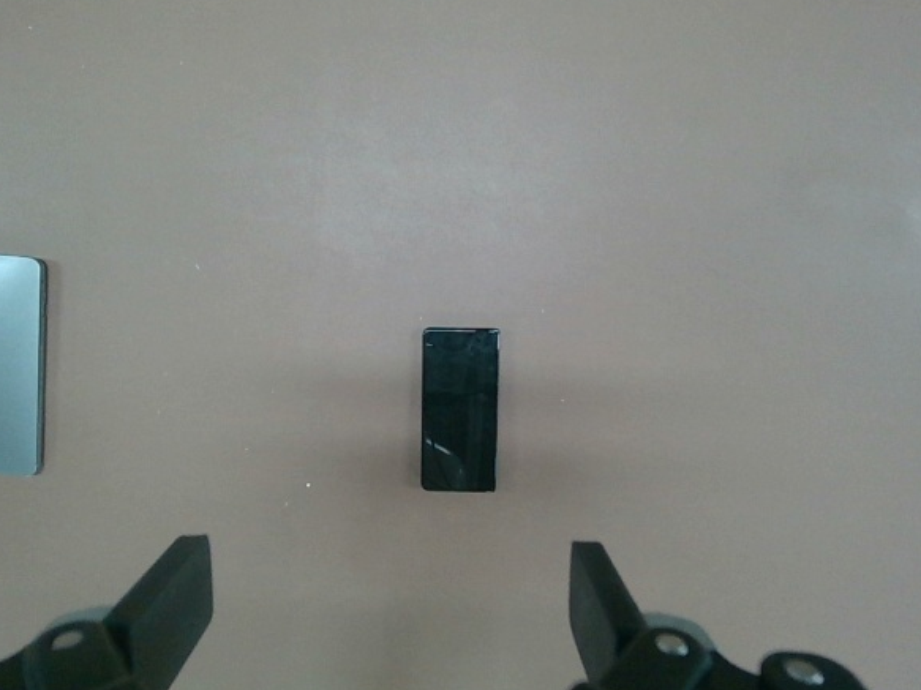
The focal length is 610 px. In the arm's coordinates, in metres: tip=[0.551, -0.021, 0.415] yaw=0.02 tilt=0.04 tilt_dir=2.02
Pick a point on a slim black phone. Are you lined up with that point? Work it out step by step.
Slim black phone: pixel (458, 354)
Spot straight below the gripper: (428, 361)
Offset right in the picture: about 0.028 m
Offset up in the picture: about 0.006 m
Picture right, in the arm's axes = (cos(yaw), sin(yaw)) = (cos(0.02), sin(0.02)) = (1.000, 0.020)
Picture up, in the arm's axes = (-sin(yaw), cos(yaw)) = (-0.020, 1.000)
Move = offset right * picture right + offset up * picture up = 0.028 * (1.000, 0.020) + 0.006 * (-0.020, 1.000) = (0.028, 0.007) m
New position = tip + move = (0.551, -0.021) + (0.028, 0.007) = (0.579, -0.014) m
Length of the move = sqrt(0.028^2 + 0.007^2) = 0.029 m
Lined up (within 0.02 m)? 0.029 >= 0.02, so no
